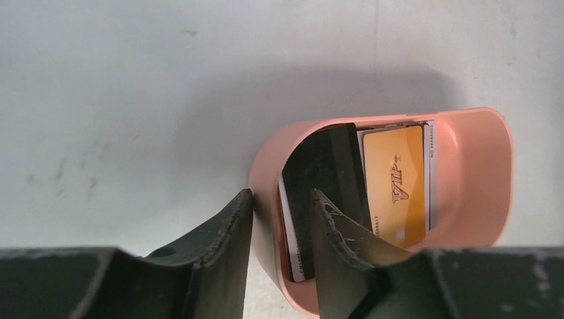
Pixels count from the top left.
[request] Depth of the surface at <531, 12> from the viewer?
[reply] The z-distance from the camera to the surface at <531, 12> is 0.279 metres.
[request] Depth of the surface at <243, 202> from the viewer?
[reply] The z-distance from the camera to the surface at <243, 202> is 0.122 metres.
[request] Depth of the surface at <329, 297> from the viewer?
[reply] The z-distance from the camera to the surface at <329, 297> is 0.079 metres.
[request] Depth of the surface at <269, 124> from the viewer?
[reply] The z-distance from the camera to the surface at <269, 124> is 0.170 metres.
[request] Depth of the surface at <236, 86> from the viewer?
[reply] The z-distance from the camera to the surface at <236, 86> is 0.160 metres.
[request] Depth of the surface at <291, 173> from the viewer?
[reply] The z-distance from the camera to the surface at <291, 173> is 0.152 metres.
